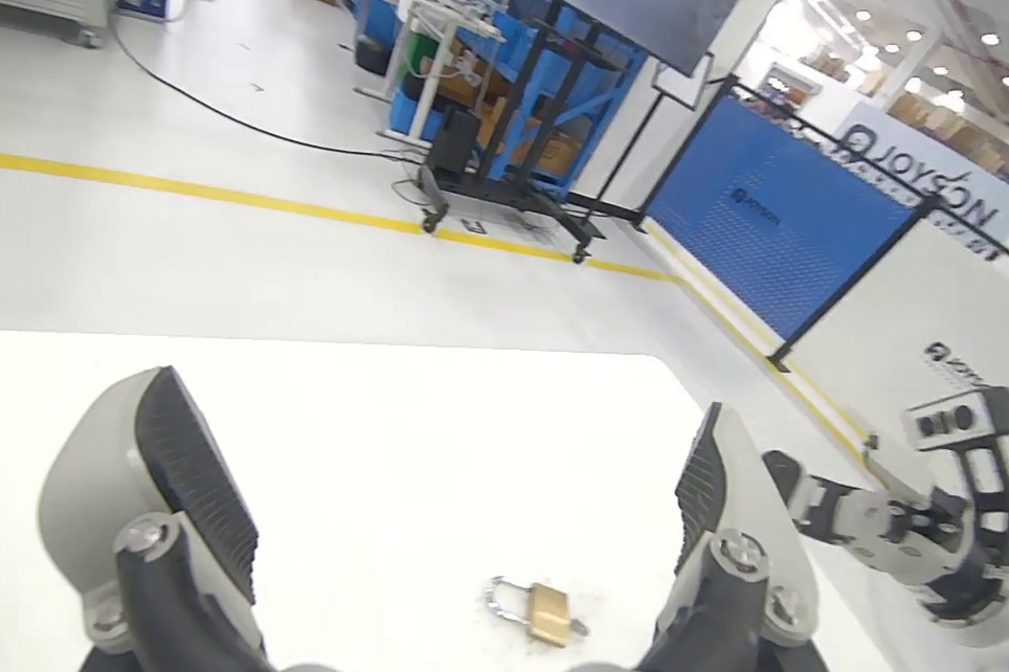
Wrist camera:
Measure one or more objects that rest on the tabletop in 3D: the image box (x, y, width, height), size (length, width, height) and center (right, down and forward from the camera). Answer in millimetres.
1. brass padlock: [486, 577, 103, 70], [89, 38, 15], [30, 231, 396] mm

